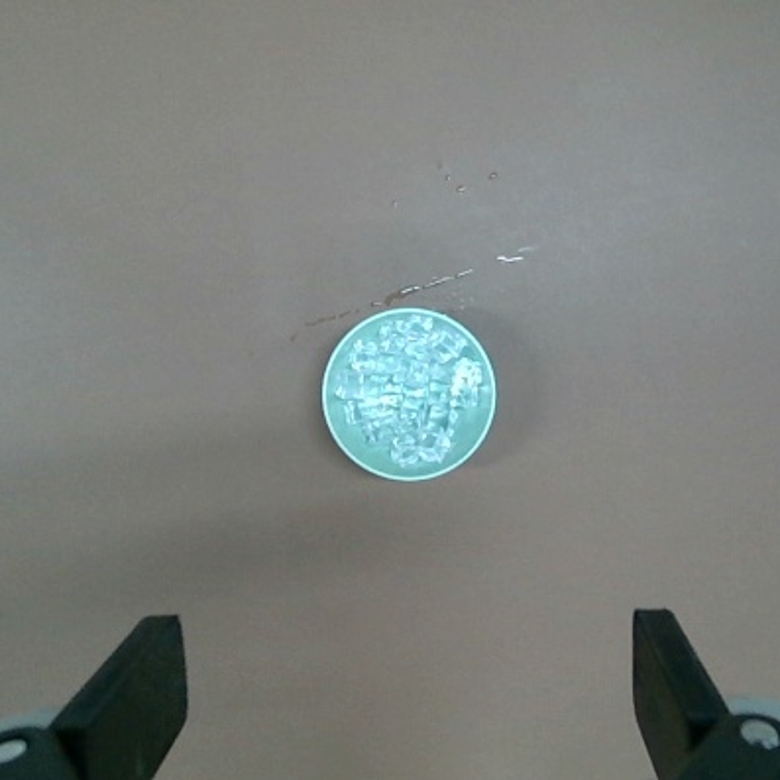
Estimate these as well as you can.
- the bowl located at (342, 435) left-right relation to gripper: Left
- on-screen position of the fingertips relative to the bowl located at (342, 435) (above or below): Below
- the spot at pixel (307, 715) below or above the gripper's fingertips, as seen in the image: Below
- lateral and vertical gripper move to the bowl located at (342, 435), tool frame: Left: 7.8 cm, then down: 5.9 cm
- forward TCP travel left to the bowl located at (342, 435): 43.4 cm
